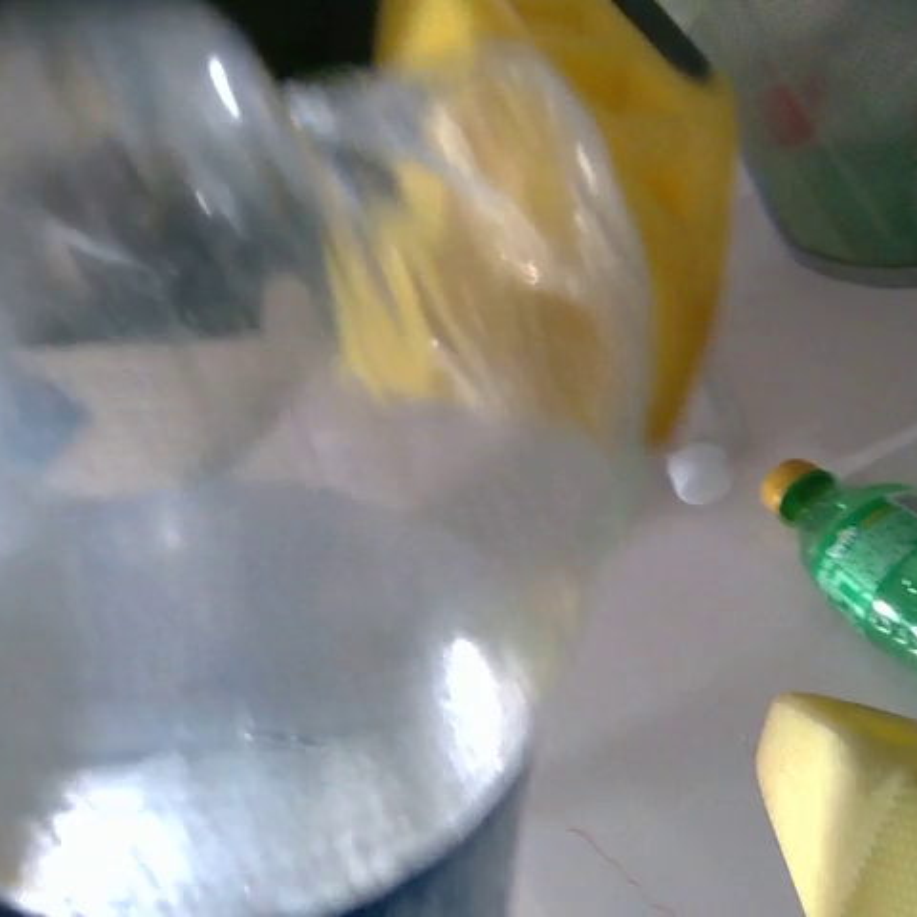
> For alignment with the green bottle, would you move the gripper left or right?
right
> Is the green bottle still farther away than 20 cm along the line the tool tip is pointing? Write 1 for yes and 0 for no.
0
